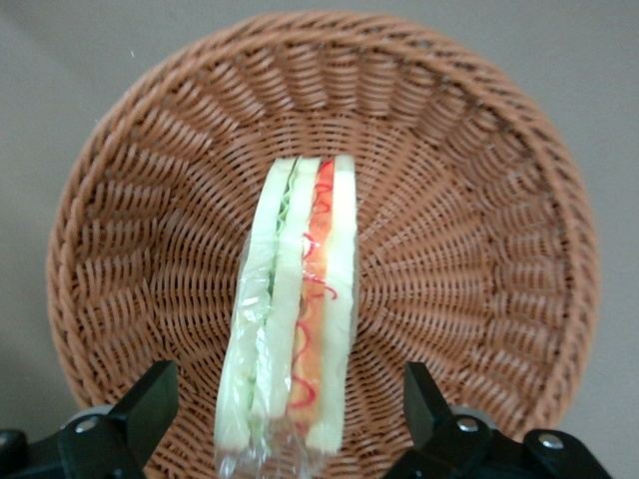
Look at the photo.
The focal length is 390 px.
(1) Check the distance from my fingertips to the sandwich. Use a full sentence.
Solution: The gap between the jaw tips and the sandwich is about 3 cm.
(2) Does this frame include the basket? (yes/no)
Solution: yes
